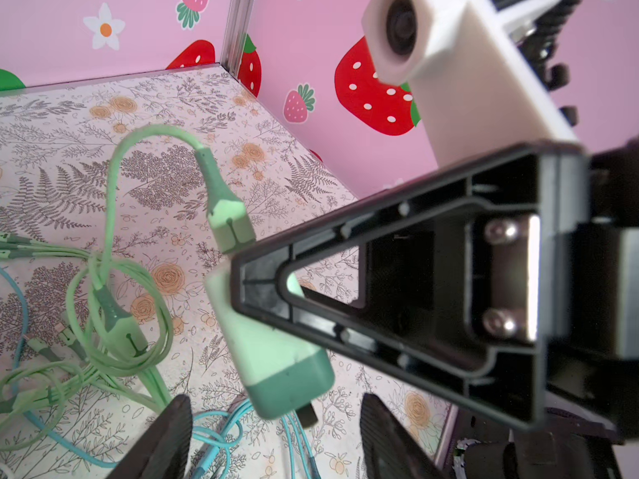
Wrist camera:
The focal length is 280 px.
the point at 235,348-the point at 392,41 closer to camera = the point at 235,348
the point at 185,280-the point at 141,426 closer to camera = the point at 141,426
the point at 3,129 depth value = 305 mm
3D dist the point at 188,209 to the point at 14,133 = 235 mm
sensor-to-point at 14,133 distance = 310 mm
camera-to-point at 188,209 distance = 376 mm
